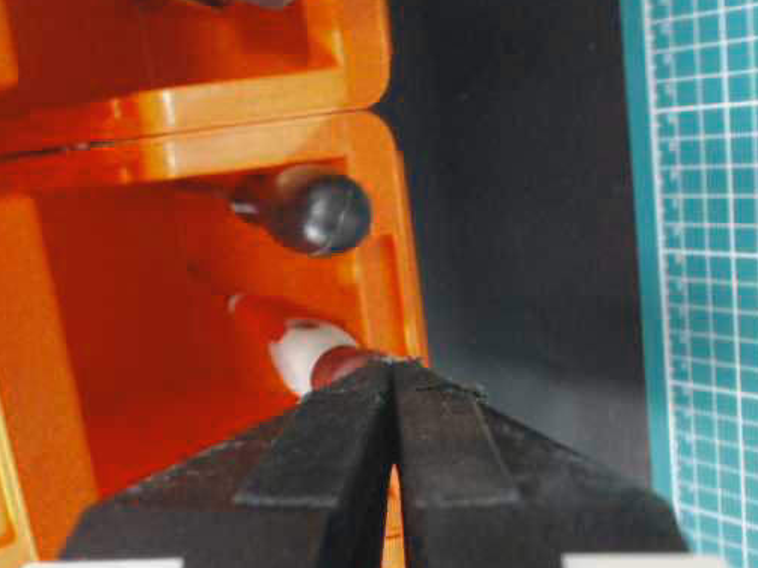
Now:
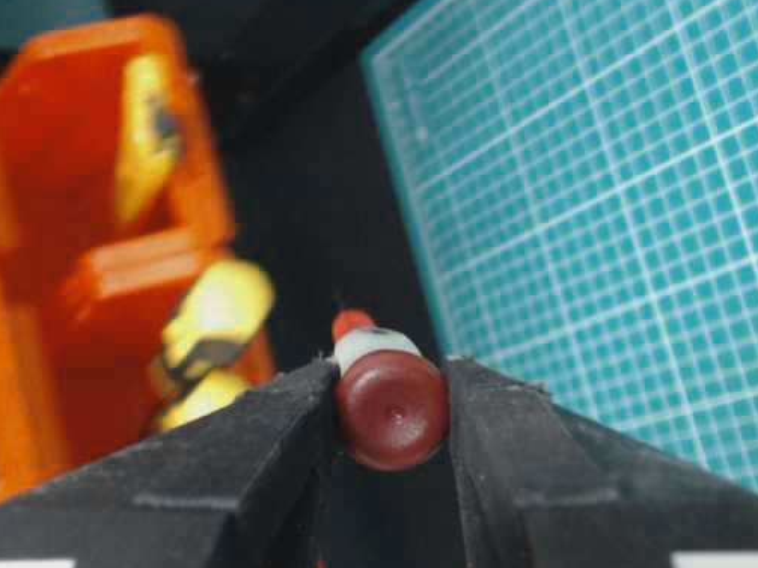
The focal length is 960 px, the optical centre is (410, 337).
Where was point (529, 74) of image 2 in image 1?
out of view
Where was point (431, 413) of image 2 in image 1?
moved
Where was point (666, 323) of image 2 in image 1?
out of view
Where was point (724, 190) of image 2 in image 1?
out of view
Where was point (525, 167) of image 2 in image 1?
out of view
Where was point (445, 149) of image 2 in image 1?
out of view
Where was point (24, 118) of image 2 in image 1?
out of view
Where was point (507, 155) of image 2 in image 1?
out of view
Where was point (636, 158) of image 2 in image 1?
out of view
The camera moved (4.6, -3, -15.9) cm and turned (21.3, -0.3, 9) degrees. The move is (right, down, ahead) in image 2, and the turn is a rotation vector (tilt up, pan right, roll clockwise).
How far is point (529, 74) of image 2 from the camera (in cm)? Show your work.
In image 1: out of view, so can't triangulate
Depth by eye ≈ 45.7 cm
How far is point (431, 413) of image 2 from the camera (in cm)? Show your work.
In image 1: it moved, so can't triangulate
Depth by eye ≈ 14.8 cm
